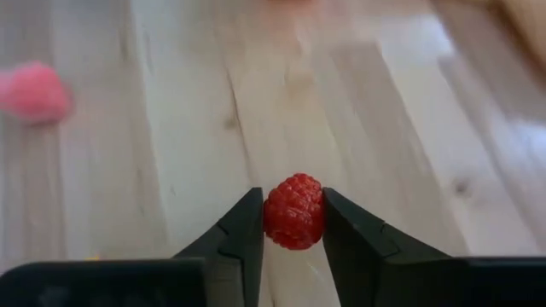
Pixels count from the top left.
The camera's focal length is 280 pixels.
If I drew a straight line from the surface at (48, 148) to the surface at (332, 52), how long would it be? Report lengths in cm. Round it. Around 16 cm, point to point.
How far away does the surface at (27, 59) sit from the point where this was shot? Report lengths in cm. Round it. Approximately 15 cm.
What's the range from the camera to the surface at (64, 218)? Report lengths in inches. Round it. The depth is 5 in.
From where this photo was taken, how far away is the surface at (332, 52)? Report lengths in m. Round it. I'd say 0.16 m.
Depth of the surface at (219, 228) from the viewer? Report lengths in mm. Approximately 72 mm.
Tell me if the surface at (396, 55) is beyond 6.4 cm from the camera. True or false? True.
